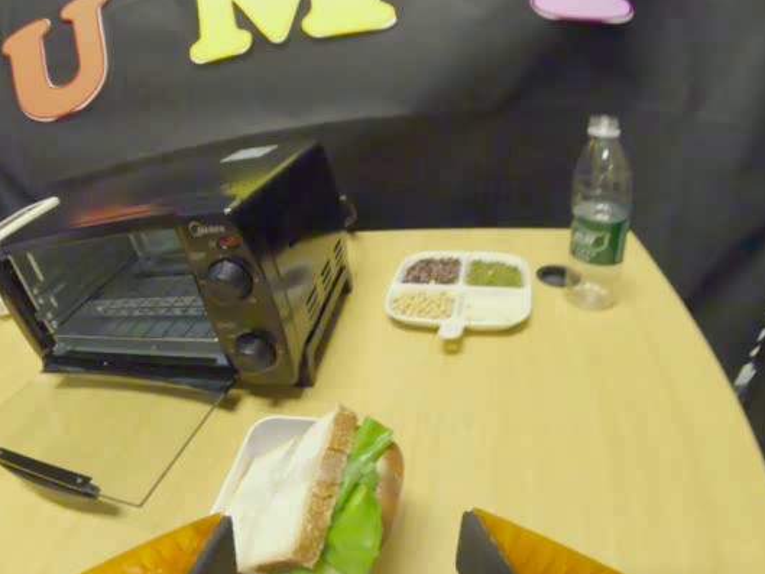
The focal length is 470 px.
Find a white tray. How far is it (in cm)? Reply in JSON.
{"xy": [486, 307], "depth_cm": 45.3}
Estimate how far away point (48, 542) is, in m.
0.296
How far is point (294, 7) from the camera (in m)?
0.543
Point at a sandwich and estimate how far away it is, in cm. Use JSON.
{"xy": [313, 506], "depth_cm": 19.5}
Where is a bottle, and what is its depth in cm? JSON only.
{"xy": [602, 174], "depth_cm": 35.4}
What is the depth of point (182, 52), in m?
0.612
